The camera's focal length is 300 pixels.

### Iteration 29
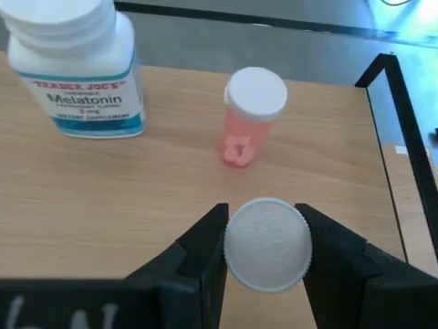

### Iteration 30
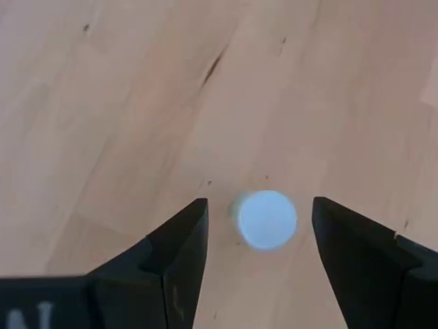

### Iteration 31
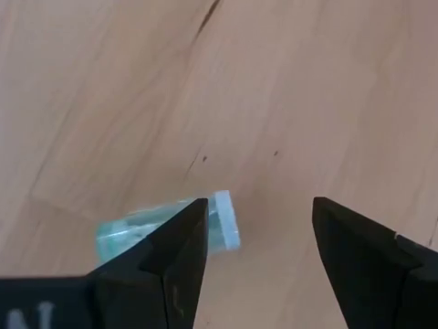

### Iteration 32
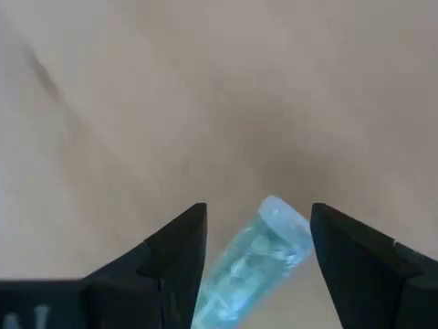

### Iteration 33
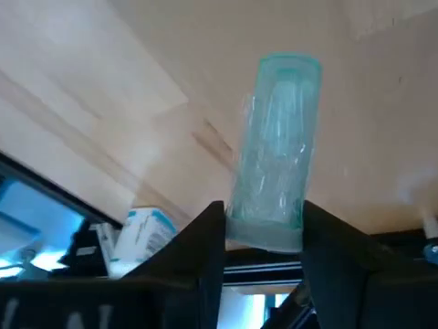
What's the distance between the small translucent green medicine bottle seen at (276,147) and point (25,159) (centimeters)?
The estimated distance from point (25,159) to the small translucent green medicine bottle seen at (276,147) is 26.5 cm.

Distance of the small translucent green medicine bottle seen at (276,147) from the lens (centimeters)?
The distance between the camera and the small translucent green medicine bottle seen at (276,147) comes out to 9.6 cm.

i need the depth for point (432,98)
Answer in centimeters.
The distance between the lens and point (432,98) is 14.3 cm.

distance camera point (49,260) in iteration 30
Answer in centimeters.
Relative to the camera, point (49,260) in iteration 30 sits at a depth of 19.0 cm.

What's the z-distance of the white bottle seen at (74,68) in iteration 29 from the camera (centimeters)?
The distance between the camera and the white bottle seen at (74,68) in iteration 29 comes out to 13.2 cm.

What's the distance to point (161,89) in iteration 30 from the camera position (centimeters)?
The camera is separated from point (161,89) in iteration 30 by 20.2 cm.

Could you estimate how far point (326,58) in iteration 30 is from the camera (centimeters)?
The distance between the lens and point (326,58) in iteration 30 is 20.5 cm.

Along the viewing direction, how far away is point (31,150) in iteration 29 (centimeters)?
The camera sees point (31,150) in iteration 29 at a depth of 17.6 cm.

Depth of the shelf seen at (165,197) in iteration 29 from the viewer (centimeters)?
The shelf seen at (165,197) in iteration 29 appears at a camera distance of 16.9 cm.

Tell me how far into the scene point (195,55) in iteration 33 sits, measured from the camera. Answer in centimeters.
The estimated depth of point (195,55) in iteration 33 from the camera is 15.3 cm.

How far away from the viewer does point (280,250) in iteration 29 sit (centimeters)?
The depth of point (280,250) in iteration 29 is 8.7 cm.

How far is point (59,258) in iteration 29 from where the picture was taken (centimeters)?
From where the picture was taken, point (59,258) in iteration 29 is about 15.1 cm away.

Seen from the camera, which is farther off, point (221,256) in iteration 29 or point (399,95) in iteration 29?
Between point (221,256) in iteration 29 and point (399,95) in iteration 29, the greater distance from the camera belongs to point (399,95) in iteration 29.

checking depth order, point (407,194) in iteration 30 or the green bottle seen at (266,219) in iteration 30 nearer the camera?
Weighing point (407,194) in iteration 30 against the green bottle seen at (266,219) in iteration 30 for camera distance, the nearer is the green bottle seen at (266,219) in iteration 30.

